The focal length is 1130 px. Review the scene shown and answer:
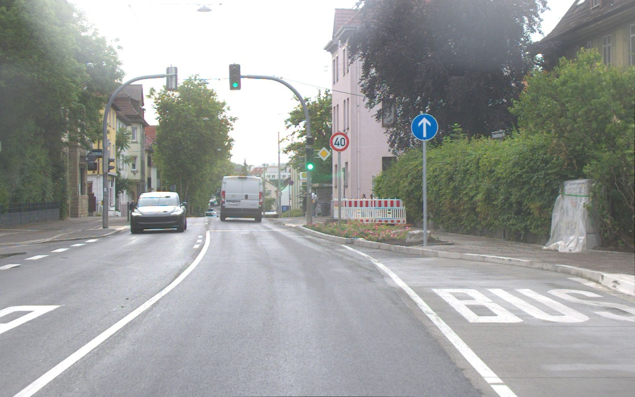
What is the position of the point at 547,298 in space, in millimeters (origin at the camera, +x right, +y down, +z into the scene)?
(3094, 1374, 15131)

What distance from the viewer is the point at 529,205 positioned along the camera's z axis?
1079 inches

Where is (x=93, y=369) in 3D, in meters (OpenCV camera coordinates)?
(-1.81, 1.42, 9.24)

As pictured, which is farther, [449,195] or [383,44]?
[383,44]

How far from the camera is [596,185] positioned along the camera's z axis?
23.3 metres

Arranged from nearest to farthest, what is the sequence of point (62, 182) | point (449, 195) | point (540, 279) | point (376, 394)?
point (376, 394) → point (540, 279) → point (449, 195) → point (62, 182)

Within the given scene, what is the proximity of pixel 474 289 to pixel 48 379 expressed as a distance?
881 cm

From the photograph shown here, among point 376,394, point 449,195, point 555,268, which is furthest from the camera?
point 449,195

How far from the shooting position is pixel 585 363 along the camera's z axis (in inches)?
379

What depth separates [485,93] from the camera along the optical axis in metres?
42.1

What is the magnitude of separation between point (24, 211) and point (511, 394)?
42061 millimetres

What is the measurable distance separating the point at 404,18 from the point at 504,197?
18673mm

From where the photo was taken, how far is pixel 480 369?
9.32m

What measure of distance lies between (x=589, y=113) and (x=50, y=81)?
84.4ft

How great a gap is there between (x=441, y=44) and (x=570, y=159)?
2138 centimetres

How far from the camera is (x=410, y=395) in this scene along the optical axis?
8.19m

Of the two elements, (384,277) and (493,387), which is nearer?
(493,387)

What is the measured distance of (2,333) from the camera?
11398 millimetres

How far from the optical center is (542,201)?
84.6ft

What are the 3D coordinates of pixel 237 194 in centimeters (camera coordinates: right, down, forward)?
(-376, 1, 5488)

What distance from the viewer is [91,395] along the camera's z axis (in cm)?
809

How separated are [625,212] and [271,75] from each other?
75.8ft

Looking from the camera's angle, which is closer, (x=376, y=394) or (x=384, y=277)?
(x=376, y=394)
